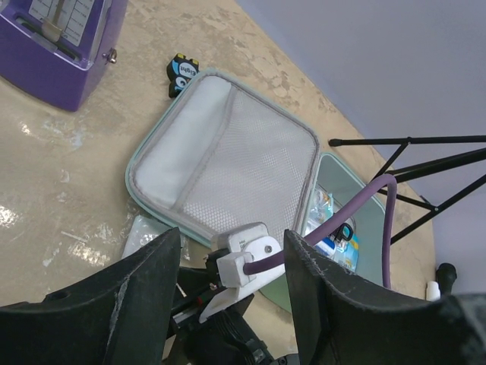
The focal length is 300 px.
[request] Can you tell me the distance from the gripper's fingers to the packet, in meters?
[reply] 0.232 m.
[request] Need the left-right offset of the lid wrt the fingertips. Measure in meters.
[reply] Left: 0.016 m.
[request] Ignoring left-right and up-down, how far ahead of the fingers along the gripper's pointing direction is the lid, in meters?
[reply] 0.216 m.
